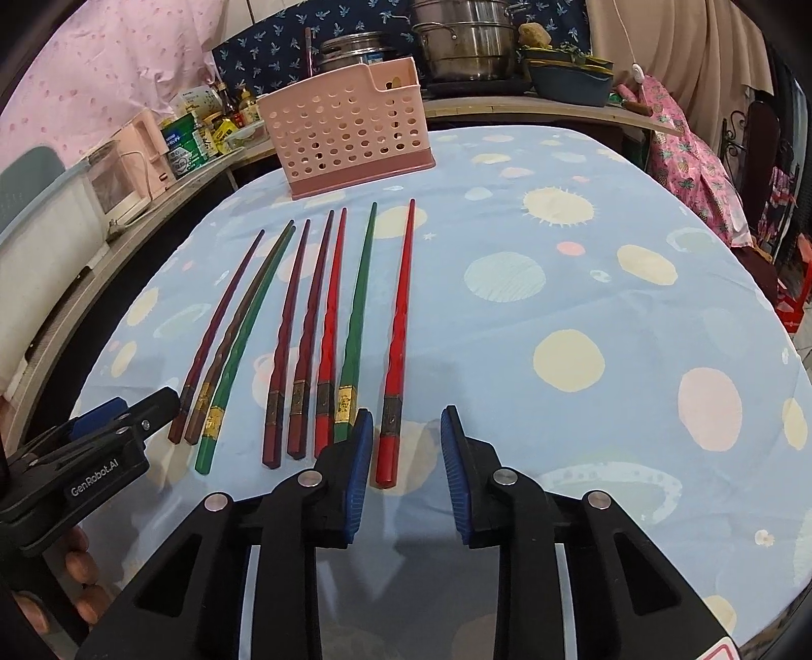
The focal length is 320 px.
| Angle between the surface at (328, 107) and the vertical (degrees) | 0 |
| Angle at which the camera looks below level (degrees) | 46 |
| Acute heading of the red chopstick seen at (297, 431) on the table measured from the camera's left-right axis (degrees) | 87 |
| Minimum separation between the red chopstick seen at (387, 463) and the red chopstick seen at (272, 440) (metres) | 0.047 |
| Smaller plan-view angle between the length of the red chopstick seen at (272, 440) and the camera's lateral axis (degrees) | 90 |
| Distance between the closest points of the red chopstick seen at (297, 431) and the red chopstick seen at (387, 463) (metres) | 0.035 |
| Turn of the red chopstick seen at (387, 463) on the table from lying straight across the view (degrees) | 84 |
